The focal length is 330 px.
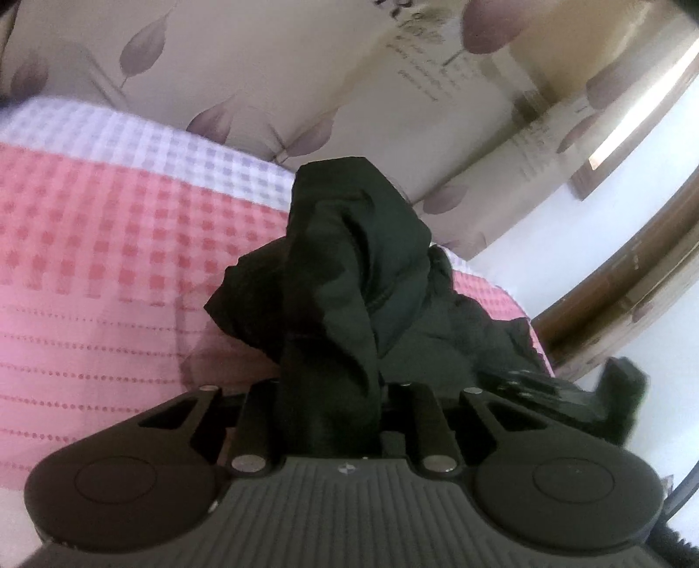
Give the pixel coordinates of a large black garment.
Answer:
(362, 262)

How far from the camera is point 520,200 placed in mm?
550

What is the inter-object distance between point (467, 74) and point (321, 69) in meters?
0.180

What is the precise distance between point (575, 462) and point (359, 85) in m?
0.395

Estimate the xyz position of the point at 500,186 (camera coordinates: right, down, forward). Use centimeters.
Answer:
(26.1, -18.5, 49.6)

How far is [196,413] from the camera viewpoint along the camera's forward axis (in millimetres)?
77

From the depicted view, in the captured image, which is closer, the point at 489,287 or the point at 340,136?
the point at 340,136

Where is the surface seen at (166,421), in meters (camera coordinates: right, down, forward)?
(-0.050, 0.035, 0.075)

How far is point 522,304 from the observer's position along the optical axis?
0.975 metres

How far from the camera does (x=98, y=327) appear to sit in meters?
0.170

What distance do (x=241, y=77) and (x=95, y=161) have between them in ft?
0.653

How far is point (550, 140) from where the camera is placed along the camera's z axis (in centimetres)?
39.6

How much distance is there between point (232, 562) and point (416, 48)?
1.322ft

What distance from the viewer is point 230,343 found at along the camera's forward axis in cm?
23.6

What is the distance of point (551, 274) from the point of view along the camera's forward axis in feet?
2.861

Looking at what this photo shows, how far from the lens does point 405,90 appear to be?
13.01 inches

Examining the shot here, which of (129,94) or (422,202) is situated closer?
(129,94)

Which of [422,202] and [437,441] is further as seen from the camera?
[422,202]
